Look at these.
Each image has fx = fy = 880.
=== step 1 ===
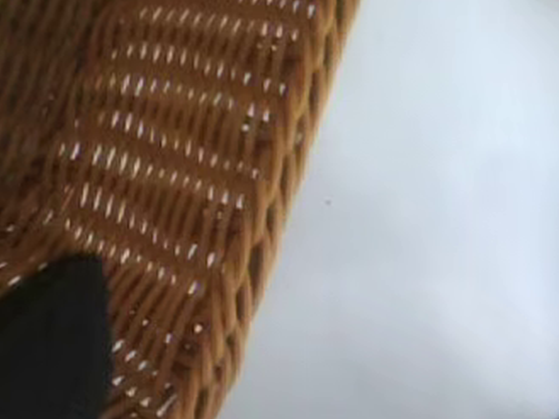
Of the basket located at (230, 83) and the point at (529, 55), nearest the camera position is the basket located at (230, 83).
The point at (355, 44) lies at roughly 0.355 metres from the camera.
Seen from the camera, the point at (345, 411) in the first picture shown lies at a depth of 0.402 metres.
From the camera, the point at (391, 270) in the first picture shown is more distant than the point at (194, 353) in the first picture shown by 0.172 metres.
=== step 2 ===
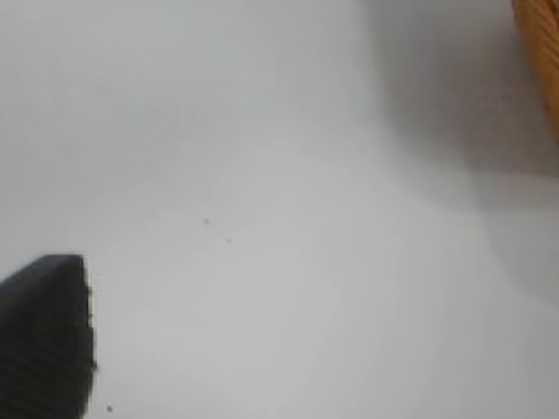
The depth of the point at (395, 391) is 0.381 metres.
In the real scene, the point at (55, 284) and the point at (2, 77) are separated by 0.378 metres, point to point.
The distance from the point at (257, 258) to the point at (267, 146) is 0.064 metres.
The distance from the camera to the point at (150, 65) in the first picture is 0.263 metres.
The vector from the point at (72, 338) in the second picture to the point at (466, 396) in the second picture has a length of 0.289 metres.
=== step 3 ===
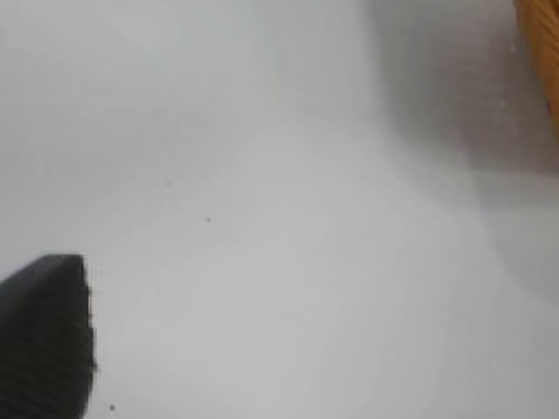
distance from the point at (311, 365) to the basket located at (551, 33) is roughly 0.188 metres
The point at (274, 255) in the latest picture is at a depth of 0.413 metres.
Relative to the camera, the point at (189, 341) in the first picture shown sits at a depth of 0.231 metres.
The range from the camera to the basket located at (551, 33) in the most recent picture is 0.398 metres.
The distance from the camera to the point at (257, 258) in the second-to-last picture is 0.412 metres.
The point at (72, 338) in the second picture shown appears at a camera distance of 0.121 metres.
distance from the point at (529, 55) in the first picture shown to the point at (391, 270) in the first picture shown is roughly 0.133 metres
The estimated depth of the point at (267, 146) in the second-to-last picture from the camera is 0.446 metres.
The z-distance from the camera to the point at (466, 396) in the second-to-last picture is 0.381 metres.
